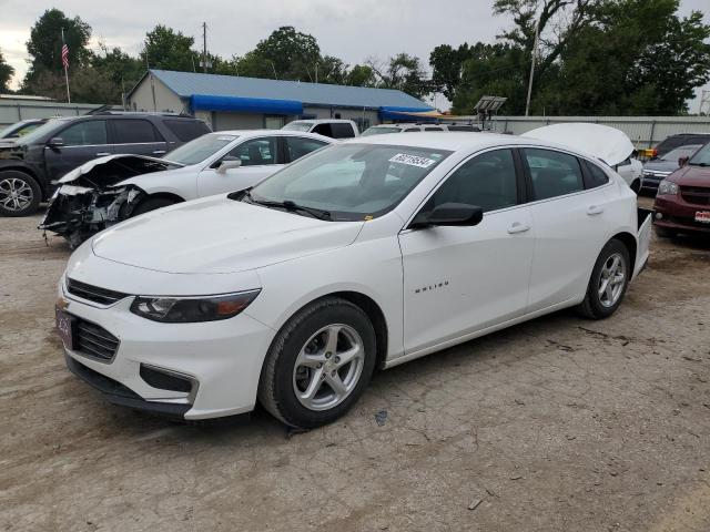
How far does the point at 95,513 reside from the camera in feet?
8.29

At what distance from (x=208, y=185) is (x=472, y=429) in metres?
5.31

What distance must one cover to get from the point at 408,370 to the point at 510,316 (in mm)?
859

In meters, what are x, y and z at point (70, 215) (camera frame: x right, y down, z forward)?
(-3.44, -0.61, 6.91)

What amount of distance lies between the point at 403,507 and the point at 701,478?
1553 mm

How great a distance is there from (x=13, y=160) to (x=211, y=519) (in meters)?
9.60

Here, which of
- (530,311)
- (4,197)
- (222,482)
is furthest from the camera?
(4,197)

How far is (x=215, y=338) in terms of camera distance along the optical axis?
2754 mm

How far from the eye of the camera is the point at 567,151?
475cm

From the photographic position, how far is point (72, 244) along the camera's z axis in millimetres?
6906

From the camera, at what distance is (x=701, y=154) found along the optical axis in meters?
9.10

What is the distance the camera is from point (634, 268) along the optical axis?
5.30 meters

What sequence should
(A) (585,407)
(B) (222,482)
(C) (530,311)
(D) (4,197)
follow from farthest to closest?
(D) (4,197)
(C) (530,311)
(A) (585,407)
(B) (222,482)

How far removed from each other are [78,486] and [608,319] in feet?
14.4

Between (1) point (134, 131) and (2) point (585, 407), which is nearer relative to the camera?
(2) point (585, 407)

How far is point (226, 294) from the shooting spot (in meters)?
2.79

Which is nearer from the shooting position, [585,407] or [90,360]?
[90,360]

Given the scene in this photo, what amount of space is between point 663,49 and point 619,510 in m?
49.4

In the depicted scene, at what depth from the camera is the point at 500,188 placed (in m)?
4.14

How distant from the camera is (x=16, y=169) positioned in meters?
10.0

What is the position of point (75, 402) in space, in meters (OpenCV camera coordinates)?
(-1.70, 0.83, 3.48)

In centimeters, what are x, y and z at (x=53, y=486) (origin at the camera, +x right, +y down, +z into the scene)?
(-143, 104, 271)

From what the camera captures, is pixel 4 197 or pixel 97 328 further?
pixel 4 197
